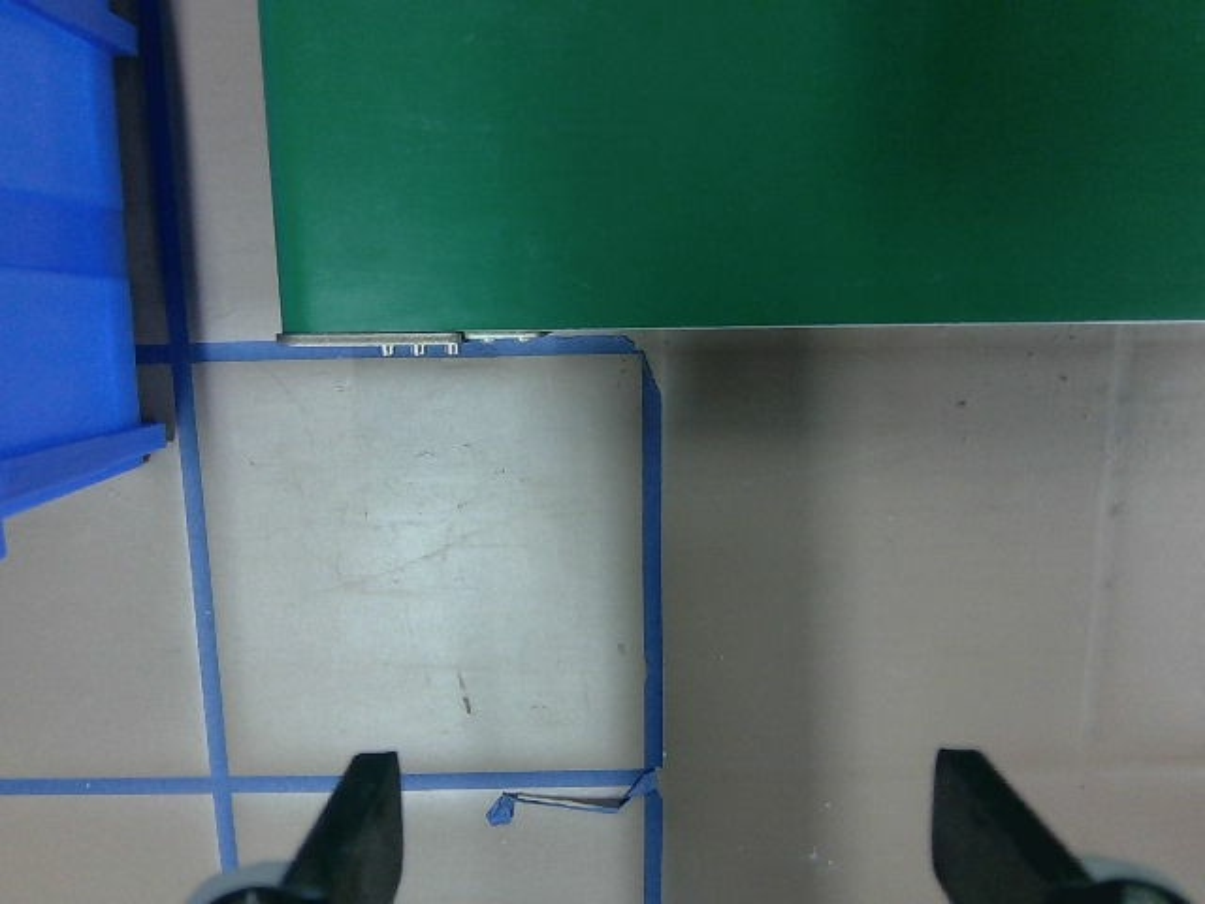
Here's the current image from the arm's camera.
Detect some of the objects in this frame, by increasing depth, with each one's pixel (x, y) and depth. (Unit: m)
- green board: [437, 164], 0.364 m
- blue plastic bin: [70, 420], 0.386 m

